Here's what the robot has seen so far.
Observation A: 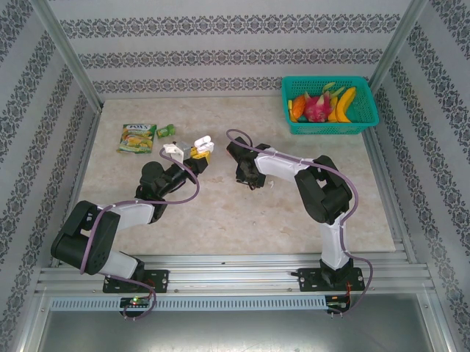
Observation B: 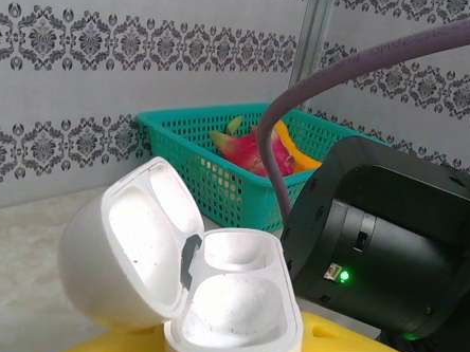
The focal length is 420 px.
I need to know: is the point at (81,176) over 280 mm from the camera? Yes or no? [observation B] yes
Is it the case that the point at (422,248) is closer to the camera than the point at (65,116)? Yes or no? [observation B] yes
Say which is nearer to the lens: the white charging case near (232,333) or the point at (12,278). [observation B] the white charging case near (232,333)
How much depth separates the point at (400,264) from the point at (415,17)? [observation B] 551 mm
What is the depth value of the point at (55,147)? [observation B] 529 mm
